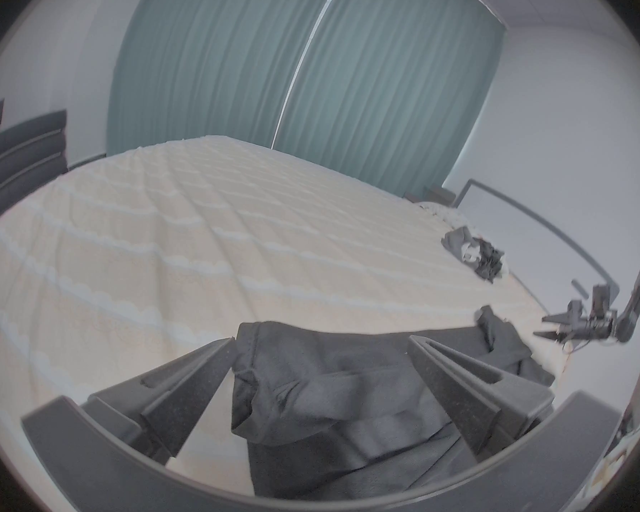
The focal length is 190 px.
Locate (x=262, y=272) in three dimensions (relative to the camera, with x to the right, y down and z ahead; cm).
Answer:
(-6.7, 1.9, 21.5)

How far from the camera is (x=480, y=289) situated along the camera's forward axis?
47.5 cm

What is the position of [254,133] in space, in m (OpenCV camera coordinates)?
(-0.512, -0.958, 1.247)

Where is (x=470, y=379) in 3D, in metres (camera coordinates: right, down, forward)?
(0.054, 0.044, 0.048)

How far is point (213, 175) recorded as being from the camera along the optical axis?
395 millimetres

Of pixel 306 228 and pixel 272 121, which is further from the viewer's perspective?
pixel 272 121

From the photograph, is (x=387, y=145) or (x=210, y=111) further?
(x=387, y=145)

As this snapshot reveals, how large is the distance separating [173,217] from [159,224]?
0.085 feet

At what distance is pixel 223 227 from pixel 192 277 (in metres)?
0.106

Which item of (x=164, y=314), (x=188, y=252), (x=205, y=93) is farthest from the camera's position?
(x=205, y=93)

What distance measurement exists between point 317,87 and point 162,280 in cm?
158.9

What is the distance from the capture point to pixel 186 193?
0.916 ft

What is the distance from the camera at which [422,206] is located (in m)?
1.404

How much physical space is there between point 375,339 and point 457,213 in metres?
1.682

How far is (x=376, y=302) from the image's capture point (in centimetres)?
25.2

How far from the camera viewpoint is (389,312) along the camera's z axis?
24.4cm

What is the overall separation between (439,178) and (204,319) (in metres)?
2.228

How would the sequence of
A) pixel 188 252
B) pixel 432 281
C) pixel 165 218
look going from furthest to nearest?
pixel 432 281 > pixel 165 218 > pixel 188 252

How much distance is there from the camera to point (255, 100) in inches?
43.16

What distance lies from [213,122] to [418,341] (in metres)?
1.759

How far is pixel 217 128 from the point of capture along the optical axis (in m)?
1.176

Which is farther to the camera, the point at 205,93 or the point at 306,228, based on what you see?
the point at 205,93

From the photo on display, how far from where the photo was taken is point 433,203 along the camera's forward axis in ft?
4.444
